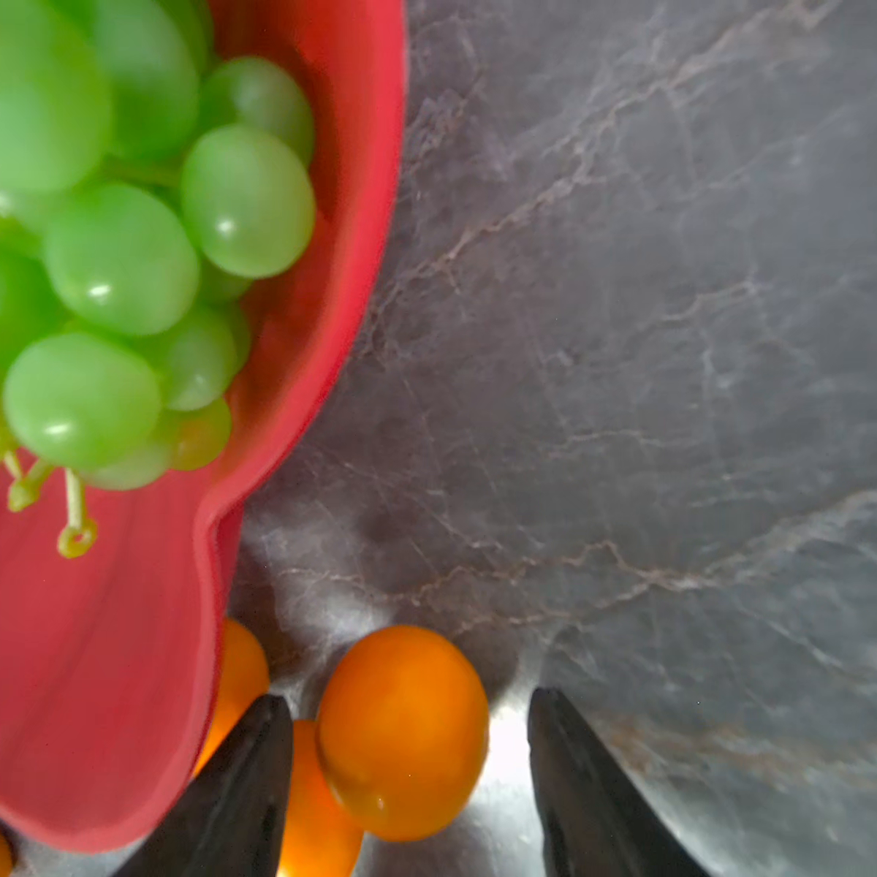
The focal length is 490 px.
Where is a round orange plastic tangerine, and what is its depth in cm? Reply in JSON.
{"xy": [405, 714], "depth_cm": 8.5}
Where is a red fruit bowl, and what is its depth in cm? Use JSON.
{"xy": [6, 674], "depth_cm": 12.1}
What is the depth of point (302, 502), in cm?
11.9
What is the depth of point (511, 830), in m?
0.105
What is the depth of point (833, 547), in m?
0.078
